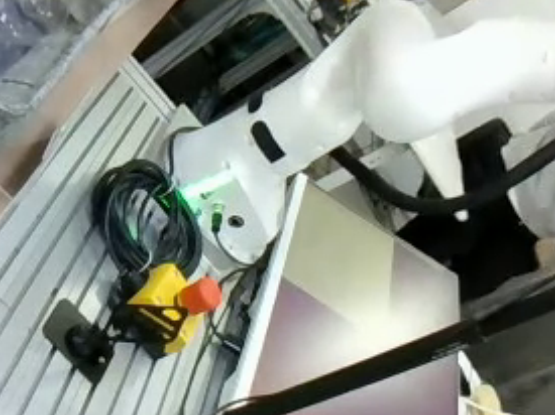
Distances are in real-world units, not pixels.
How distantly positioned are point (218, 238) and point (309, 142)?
18.0 cm

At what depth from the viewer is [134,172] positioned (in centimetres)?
89.1

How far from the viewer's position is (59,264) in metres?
0.747

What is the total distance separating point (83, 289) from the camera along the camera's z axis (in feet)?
2.503

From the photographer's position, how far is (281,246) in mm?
1035

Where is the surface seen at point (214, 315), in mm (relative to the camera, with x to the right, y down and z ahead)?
(-81, 142, 953)

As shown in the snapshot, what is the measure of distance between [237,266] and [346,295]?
18.7 centimetres

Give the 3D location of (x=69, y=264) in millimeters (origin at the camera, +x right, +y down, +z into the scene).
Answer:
(-222, 60, 760)

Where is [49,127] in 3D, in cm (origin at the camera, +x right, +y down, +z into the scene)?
(-19.5, -7.2, 61.0)

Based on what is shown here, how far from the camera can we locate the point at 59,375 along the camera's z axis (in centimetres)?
67.9

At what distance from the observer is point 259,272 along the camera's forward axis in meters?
1.053

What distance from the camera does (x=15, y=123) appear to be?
44.4 centimetres

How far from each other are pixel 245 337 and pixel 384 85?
15.44 inches

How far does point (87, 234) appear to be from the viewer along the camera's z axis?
808 millimetres

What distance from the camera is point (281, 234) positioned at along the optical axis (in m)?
1.059
